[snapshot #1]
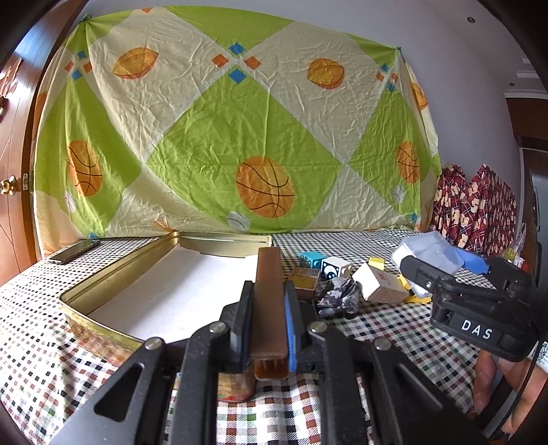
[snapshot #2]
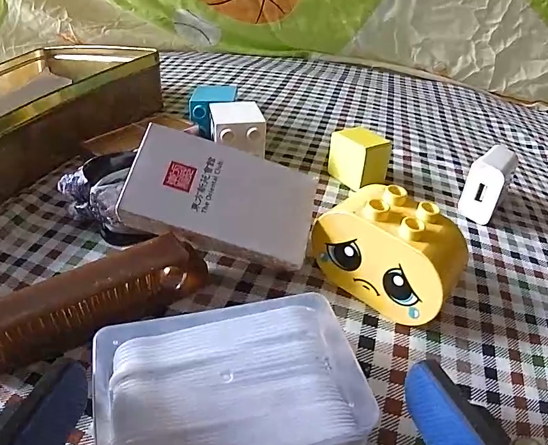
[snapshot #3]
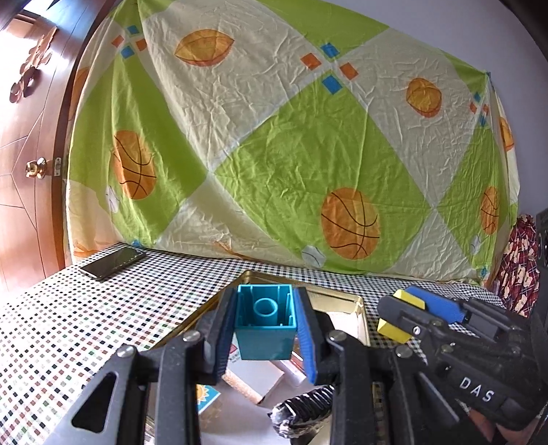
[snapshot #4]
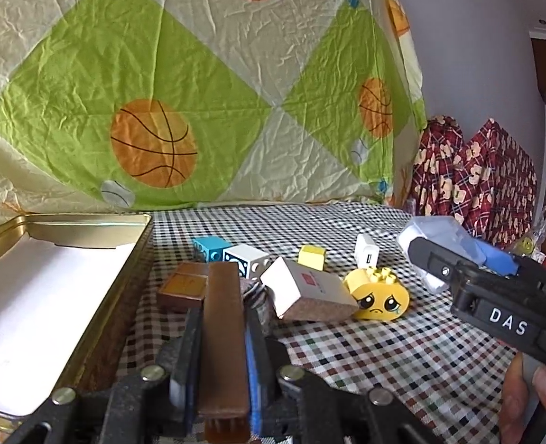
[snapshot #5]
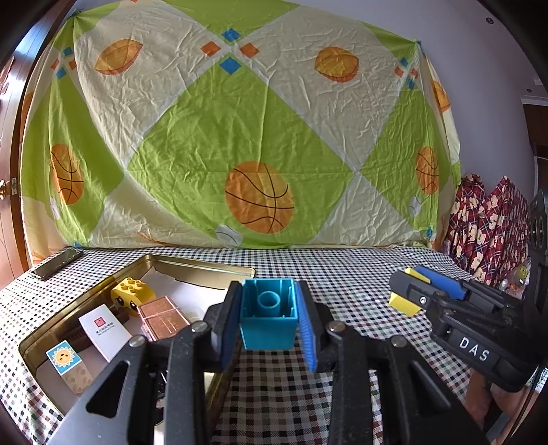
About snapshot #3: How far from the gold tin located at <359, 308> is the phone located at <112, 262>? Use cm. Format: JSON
{"result_cm": 47.7}
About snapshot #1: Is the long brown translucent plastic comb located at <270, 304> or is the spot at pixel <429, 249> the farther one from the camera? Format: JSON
{"result": "spot at pixel <429, 249>"}
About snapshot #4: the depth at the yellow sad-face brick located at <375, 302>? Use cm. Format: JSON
{"result_cm": 25.0}
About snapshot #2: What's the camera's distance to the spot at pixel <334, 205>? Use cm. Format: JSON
{"result_cm": 22.1}
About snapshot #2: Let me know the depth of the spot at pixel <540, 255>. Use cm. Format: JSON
{"result_cm": 19.7}
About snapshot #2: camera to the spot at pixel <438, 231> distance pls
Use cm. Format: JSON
{"result_cm": 14.4}
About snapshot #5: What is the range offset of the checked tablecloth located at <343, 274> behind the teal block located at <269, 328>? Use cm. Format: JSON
{"result_cm": 30.0}
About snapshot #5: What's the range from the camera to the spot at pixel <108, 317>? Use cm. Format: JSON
{"result_cm": 16.1}
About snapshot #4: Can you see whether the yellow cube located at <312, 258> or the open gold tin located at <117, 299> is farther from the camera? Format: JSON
{"result": "yellow cube"}
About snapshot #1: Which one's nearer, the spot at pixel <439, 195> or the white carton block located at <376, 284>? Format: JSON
{"result": "white carton block located at <376, 284>"}
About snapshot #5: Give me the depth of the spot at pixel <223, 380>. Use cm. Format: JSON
{"result_cm": 13.6}
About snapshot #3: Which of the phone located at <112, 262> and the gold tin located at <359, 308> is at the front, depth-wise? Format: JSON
{"result": "gold tin"}
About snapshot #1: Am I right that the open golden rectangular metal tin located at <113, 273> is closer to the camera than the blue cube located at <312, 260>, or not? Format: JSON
{"result": true}
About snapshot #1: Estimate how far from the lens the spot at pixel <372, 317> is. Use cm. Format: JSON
{"result_cm": 21.7}
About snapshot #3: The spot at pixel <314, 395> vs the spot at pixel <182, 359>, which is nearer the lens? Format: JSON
{"result": "spot at pixel <182, 359>"}
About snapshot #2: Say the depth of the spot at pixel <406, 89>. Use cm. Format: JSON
{"result_cm": 41.9}
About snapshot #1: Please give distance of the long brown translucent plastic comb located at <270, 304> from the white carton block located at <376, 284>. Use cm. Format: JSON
{"result_cm": 16.1}
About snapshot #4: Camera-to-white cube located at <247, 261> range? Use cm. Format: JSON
{"result_cm": 28.1}
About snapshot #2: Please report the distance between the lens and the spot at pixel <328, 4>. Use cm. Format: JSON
{"result_cm": 42.0}
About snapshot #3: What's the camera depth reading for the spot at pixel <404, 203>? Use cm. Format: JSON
{"result_cm": 47.3}
